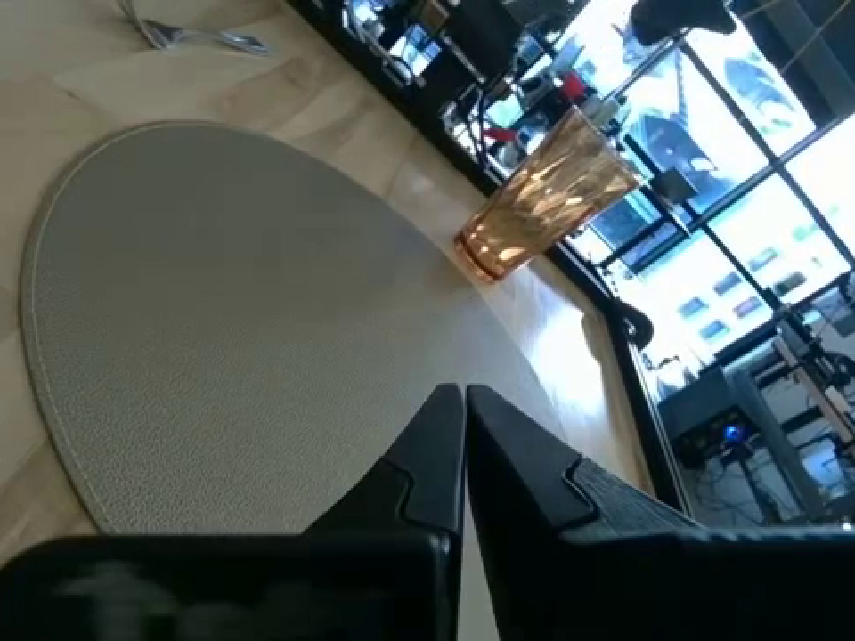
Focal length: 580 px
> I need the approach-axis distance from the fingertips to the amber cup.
40.5 centimetres
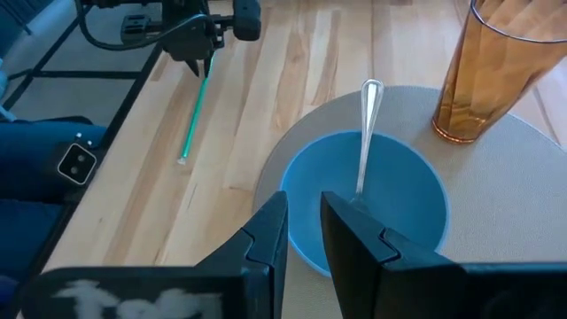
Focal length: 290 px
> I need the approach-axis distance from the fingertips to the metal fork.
18.6 centimetres
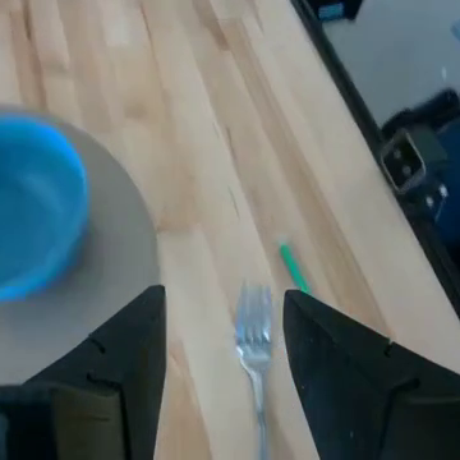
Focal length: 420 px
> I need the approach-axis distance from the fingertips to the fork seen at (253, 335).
19.3 centimetres
